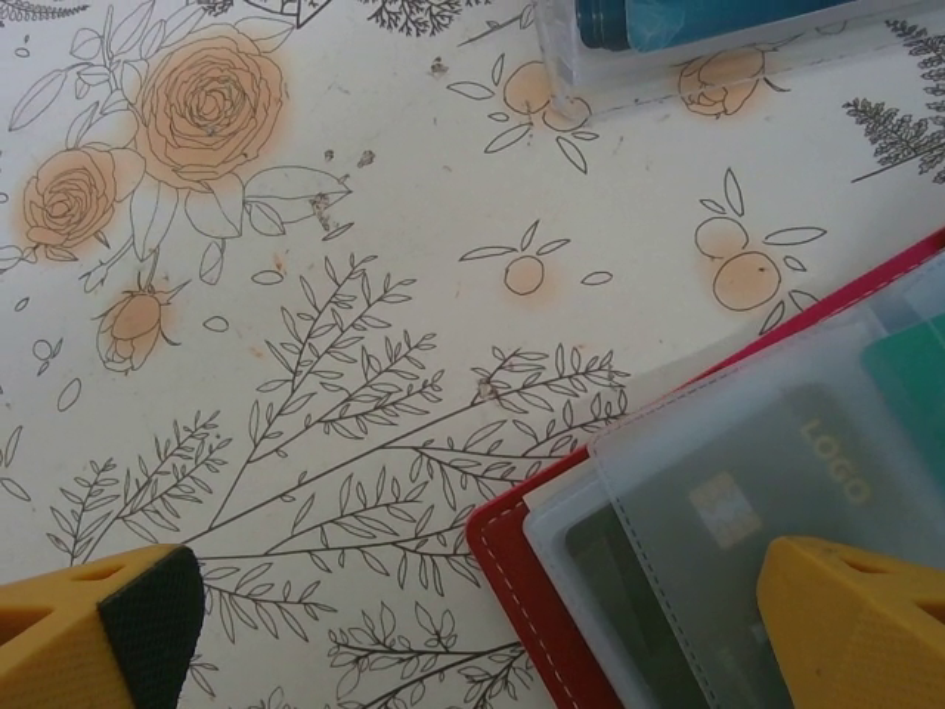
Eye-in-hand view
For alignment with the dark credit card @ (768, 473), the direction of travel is right.
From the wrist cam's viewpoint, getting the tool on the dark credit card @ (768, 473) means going up.
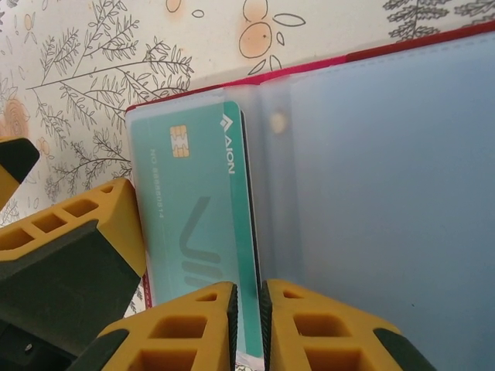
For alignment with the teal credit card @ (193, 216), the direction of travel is left.
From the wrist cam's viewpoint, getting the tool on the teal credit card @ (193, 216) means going up.
